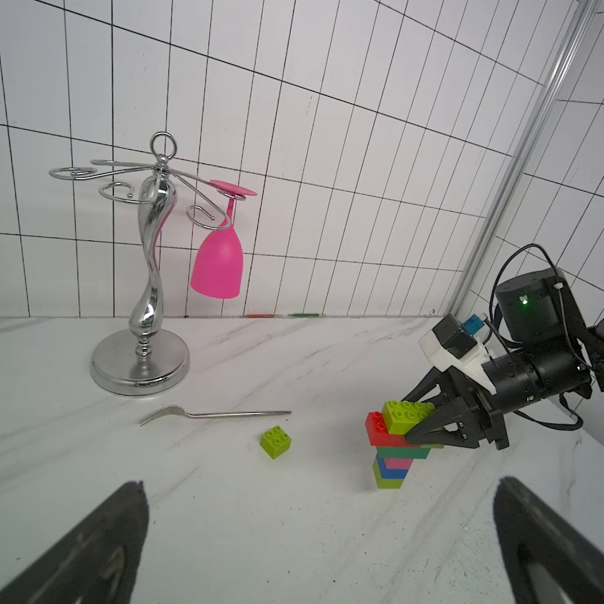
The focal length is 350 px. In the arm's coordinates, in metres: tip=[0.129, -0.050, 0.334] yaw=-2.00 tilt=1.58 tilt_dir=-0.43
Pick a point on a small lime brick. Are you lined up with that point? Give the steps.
Small lime brick: at (275, 441)
Where the gripper would land if lowered vertically: below the image
Gap right in the image ≈ 0.030 m
Gap up in the image ≈ 0.290 m
Image right, in the arm's axes = (cos(yaw), sin(yaw)) = (cos(-2.00), sin(-2.00)) = (-0.416, -0.909)
Image up, in the arm's axes = (-sin(yaw), cos(yaw)) = (0.909, -0.416)
Move = gap right × image right + gap up × image up = 0.030 × (-0.416, -0.909) + 0.290 × (0.909, -0.416) = (0.251, -0.148) m
Goal = tip + move = (0.129, -0.050) + (0.251, -0.148) = (0.380, -0.198) m
Distance to move = √(0.251² + (-0.148)²) = 0.291 m
Lined up (within 0.02 m)? 0.291 ≥ 0.02, so no
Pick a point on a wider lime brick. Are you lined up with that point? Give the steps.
Wider lime brick: at (403, 414)
Where the gripper would land if lowered vertically: below the image
Gap right in the image ≈ 0.157 m
Gap up in the image ≈ 0.245 m
Image right, in the arm's axes = (cos(yaw), sin(yaw)) = (cos(-2.00), sin(-2.00)) = (-0.416, -0.909)
Image up, in the arm's axes = (-sin(yaw), cos(yaw)) = (0.909, -0.416)
Move = gap right × image right + gap up × image up = 0.157 × (-0.416, -0.909) + 0.245 × (0.909, -0.416) = (0.157, -0.245) m
Goal = tip + move = (0.129, -0.050) + (0.157, -0.245) = (0.286, -0.295) m
Distance to move = √(0.157² + (-0.245)²) = 0.291 m
Lined up (within 0.02 m)? 0.291 ≥ 0.02, so no
